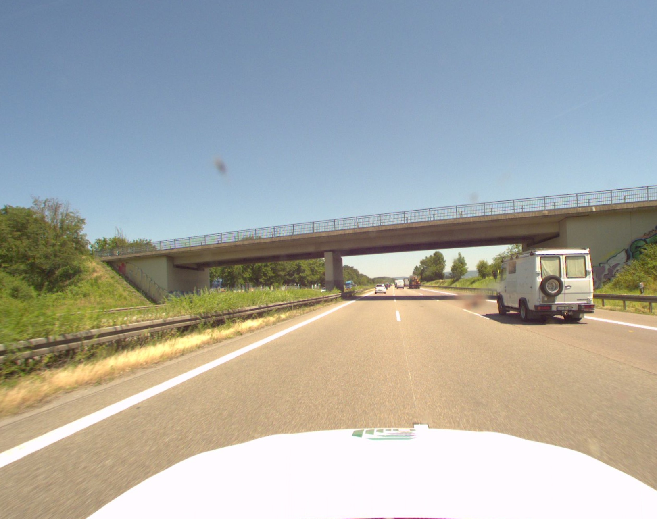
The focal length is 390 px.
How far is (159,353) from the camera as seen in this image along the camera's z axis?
9271 millimetres

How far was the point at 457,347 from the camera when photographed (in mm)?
8808

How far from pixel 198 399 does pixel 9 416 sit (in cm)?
223

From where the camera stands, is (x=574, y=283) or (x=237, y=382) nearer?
(x=237, y=382)

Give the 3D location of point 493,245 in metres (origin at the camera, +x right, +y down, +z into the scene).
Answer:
(17.85, -1.52, 40.18)

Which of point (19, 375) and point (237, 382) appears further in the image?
point (19, 375)

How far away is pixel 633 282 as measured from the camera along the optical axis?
2323cm

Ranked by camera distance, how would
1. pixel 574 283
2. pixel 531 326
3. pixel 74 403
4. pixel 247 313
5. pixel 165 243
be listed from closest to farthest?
1. pixel 74 403
2. pixel 574 283
3. pixel 531 326
4. pixel 247 313
5. pixel 165 243

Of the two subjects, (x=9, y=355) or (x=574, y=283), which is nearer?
(x=9, y=355)

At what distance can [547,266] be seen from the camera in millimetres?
11856

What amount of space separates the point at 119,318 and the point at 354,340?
555 centimetres

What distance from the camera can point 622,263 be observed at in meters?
27.6

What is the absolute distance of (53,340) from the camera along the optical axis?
7.80m

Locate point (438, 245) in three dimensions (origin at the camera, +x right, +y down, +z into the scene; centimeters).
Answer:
(1242, -149, 4233)

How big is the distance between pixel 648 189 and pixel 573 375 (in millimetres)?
29685

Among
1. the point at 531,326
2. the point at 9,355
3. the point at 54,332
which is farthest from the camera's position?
the point at 531,326

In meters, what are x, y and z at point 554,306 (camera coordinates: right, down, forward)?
(7.31, 1.48, 11.67)

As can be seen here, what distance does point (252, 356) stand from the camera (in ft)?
28.9

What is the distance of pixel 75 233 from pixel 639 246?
61608 millimetres

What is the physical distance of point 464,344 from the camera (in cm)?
918

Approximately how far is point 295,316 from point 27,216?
4294 cm

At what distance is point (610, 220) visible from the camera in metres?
28.1

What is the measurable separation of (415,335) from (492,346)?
2757 mm
